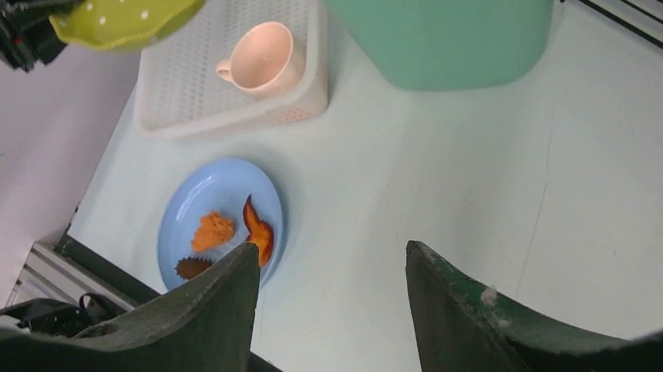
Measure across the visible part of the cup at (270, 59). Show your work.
True size ≈ 8.4 cm
Edge pixels: (243, 90), (292, 36)
Size in the image = √((292 − 243)² + (90 − 36)²) = 73 px
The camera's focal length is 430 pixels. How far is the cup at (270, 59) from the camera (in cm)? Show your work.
Distance = focal length × true size ÷ size in the image = 430 × 8.4 ÷ 73 = 49.5 cm
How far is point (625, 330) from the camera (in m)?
0.348
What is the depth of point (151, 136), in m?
0.524
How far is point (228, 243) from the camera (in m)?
0.548
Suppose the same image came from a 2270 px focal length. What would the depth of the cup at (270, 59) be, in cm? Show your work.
Distance = focal length × true size ÷ size in the image = 2270 × 8.4 ÷ 73 = 261.2 cm
